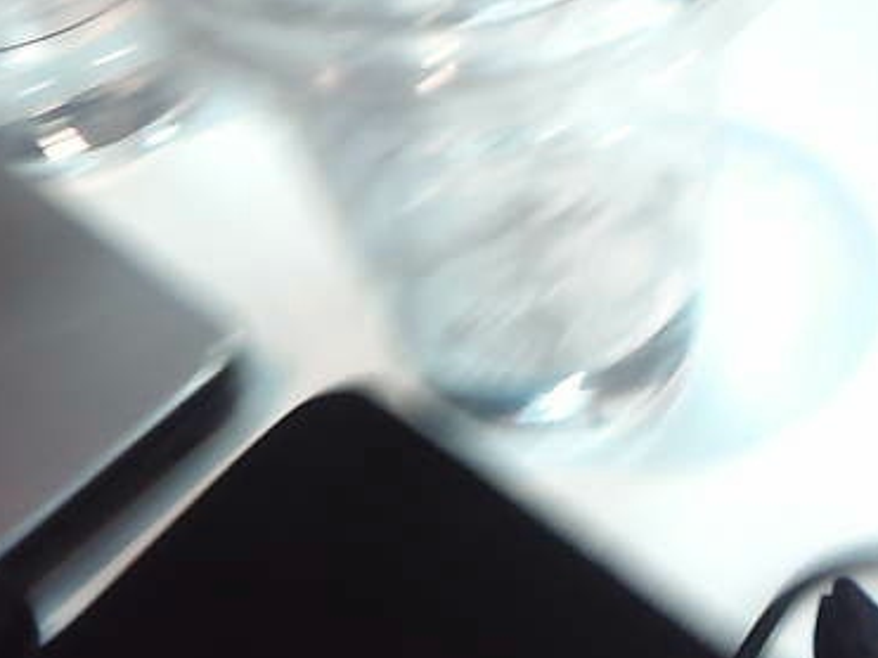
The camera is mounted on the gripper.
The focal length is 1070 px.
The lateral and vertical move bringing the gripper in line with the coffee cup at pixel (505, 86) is 0.4 centimeters to the right and 1.8 centimeters up.
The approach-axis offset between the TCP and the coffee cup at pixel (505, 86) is 7.1 centimeters.
